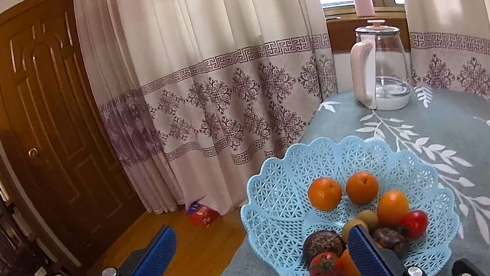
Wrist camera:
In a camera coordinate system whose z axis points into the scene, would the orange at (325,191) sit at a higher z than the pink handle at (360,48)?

no

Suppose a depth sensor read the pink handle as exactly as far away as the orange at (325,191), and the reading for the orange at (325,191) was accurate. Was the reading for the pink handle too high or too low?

too low

